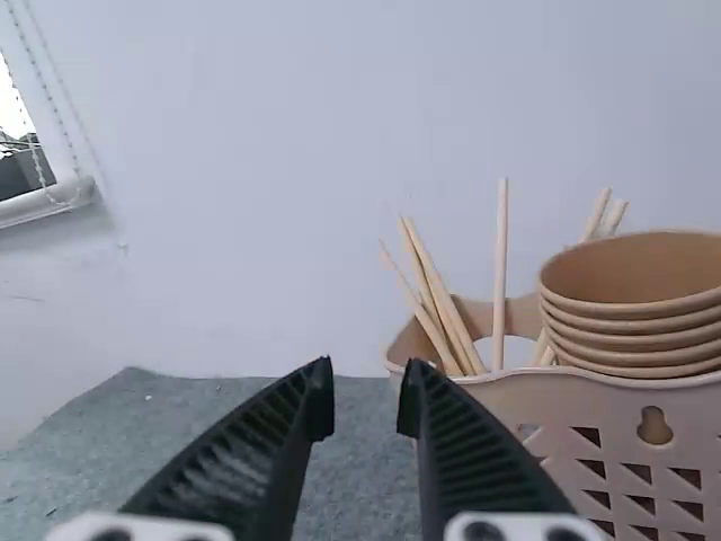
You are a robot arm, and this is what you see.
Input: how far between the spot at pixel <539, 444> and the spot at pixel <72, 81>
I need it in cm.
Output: 59.1 cm
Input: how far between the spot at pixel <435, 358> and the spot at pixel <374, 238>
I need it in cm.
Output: 23.0 cm
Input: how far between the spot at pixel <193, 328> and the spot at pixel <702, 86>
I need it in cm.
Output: 57.3 cm
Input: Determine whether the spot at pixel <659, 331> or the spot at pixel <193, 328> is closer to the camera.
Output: The spot at pixel <659, 331>
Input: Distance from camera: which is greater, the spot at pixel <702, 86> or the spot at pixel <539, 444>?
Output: The spot at pixel <702, 86>
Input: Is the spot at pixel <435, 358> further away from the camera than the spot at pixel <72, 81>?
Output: No
